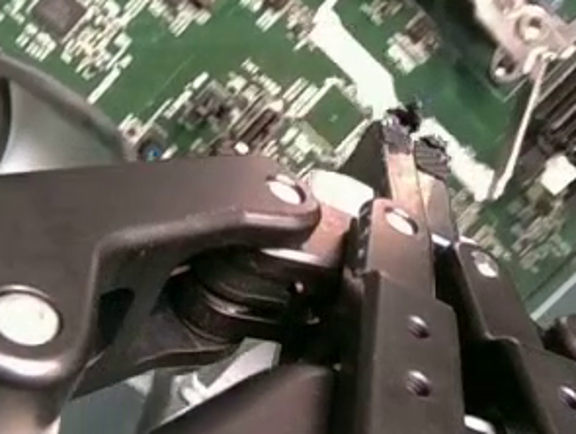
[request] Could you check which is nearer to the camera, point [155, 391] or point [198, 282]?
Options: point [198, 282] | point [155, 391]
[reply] point [198, 282]
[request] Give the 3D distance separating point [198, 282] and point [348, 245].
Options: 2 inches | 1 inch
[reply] 1 inch
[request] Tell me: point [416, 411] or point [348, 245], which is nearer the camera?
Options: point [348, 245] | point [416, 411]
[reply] point [416, 411]
